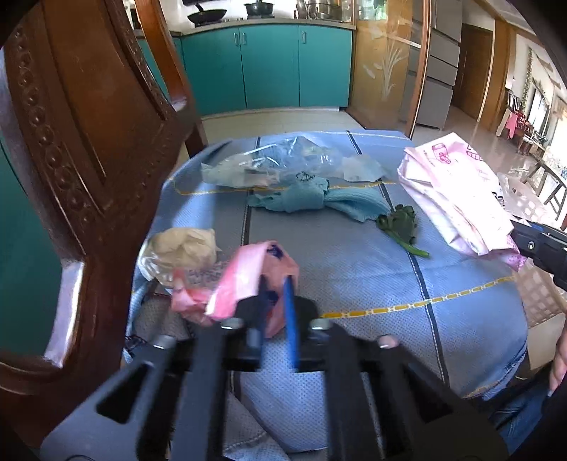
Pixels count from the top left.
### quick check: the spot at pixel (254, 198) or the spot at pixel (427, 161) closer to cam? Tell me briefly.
The spot at pixel (427, 161).

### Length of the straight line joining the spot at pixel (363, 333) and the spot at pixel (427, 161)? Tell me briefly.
128 millimetres or so.

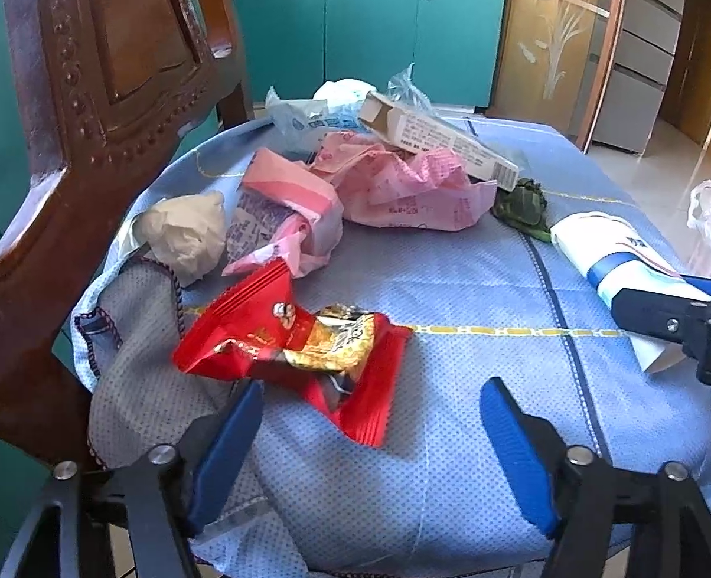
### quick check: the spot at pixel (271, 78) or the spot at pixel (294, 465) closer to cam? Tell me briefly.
The spot at pixel (294, 465).

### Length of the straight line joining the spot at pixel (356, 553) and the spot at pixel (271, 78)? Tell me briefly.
1780 millimetres or so.

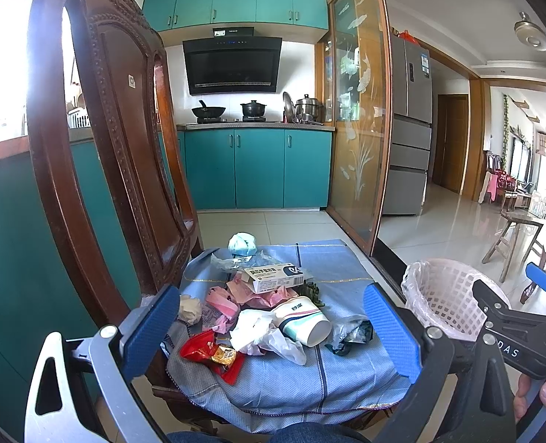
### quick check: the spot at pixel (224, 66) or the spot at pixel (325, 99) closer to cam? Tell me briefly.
The spot at pixel (224, 66).

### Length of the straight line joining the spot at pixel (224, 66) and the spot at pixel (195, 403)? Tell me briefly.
2293 millimetres or so.

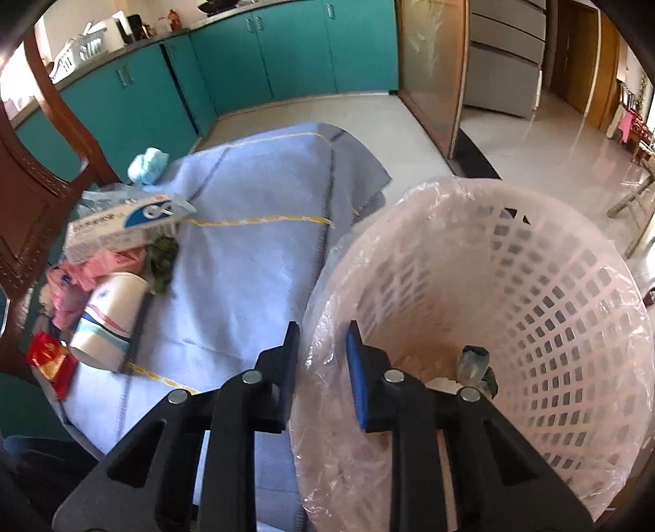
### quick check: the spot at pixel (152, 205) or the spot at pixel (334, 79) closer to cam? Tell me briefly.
The spot at pixel (152, 205).

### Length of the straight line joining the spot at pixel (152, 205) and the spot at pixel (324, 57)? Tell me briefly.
1525 millimetres or so.

